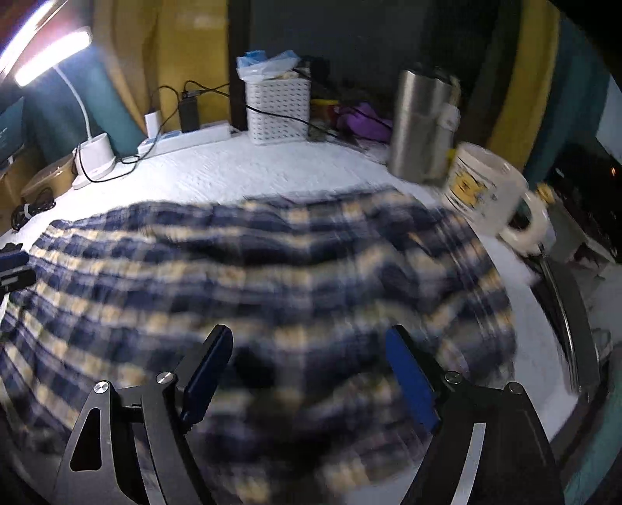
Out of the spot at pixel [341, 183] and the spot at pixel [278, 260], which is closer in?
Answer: the spot at pixel [278, 260]
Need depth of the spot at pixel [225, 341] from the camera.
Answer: roughly 98mm
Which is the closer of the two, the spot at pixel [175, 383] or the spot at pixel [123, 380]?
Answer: the spot at pixel [175, 383]
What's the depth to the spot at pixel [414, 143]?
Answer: roughly 254mm
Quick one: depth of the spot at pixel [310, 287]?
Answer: roughly 150mm
